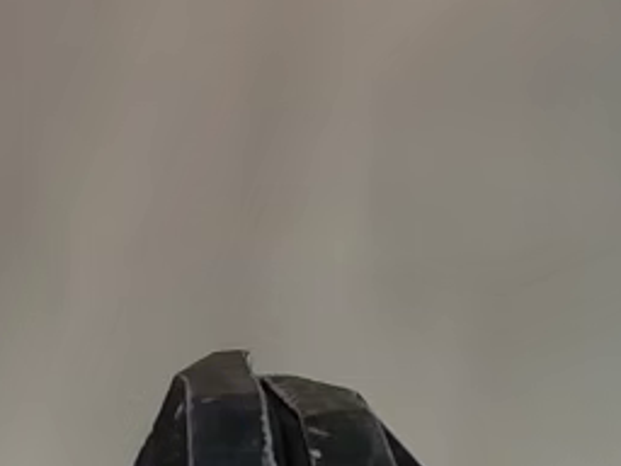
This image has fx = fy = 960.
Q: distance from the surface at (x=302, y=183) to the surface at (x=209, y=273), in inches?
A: 0.8 in
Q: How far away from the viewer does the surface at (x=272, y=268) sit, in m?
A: 0.150 m
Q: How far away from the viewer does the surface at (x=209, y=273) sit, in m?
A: 0.150 m
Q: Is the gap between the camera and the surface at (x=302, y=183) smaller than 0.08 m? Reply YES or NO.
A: NO
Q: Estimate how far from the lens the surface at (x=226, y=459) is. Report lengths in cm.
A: 7.1 cm
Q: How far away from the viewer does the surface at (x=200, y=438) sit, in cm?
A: 7.3 cm
